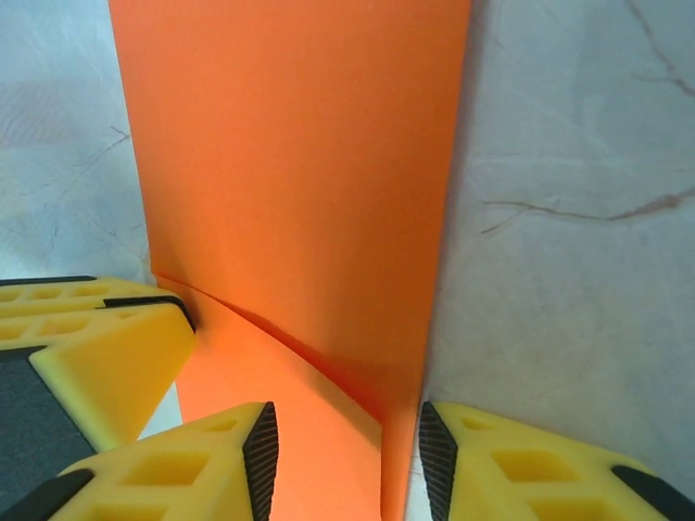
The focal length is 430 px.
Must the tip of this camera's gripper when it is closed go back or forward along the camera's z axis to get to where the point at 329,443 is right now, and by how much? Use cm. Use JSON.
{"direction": "forward", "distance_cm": 2.0}

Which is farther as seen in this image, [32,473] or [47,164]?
[47,164]

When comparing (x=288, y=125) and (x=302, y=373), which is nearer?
(x=288, y=125)

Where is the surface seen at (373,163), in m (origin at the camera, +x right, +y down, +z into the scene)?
(0.006, -0.018, 0.077)

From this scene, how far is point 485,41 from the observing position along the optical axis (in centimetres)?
6.1

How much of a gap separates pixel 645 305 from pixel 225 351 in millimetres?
106

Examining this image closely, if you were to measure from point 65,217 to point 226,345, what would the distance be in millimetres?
91

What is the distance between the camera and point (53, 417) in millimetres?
95

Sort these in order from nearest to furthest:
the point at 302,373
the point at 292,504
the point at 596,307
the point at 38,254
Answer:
the point at 596,307
the point at 302,373
the point at 292,504
the point at 38,254

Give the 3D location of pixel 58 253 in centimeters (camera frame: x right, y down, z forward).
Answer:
(-12.1, -0.4, 18.0)

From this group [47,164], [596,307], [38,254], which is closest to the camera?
[596,307]

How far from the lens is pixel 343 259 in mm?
89

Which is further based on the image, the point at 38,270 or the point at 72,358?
the point at 38,270

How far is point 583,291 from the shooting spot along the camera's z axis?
0.215 feet

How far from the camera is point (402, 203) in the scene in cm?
7.7

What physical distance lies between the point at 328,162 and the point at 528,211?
0.123 ft

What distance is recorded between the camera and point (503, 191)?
0.067 m

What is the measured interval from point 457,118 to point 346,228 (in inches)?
1.18

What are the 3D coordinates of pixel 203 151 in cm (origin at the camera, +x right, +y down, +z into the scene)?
(-3.4, -2.7, 10.3)

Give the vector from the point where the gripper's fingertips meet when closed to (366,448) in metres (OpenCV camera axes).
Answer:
(0.004, 0.011, 0.012)

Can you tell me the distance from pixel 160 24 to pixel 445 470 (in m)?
0.111

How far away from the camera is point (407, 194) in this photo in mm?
76

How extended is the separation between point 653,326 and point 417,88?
50 millimetres

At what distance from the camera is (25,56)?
0.452 ft

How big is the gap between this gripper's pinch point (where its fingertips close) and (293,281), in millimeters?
34

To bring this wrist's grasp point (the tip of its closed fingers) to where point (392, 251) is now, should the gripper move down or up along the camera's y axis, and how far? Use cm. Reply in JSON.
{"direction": "up", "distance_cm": 3.7}

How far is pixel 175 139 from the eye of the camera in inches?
4.26
